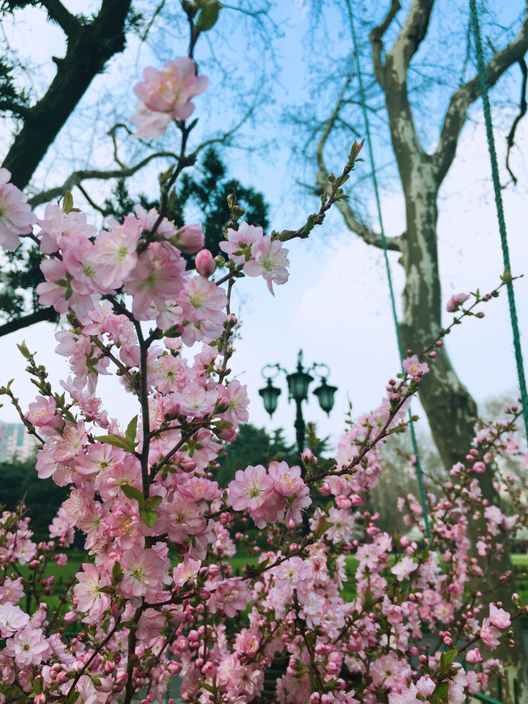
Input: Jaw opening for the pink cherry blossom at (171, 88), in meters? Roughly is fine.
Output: I'd estimate 0.03 meters.
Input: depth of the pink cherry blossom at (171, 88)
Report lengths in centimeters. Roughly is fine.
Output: Close to 30 centimeters.
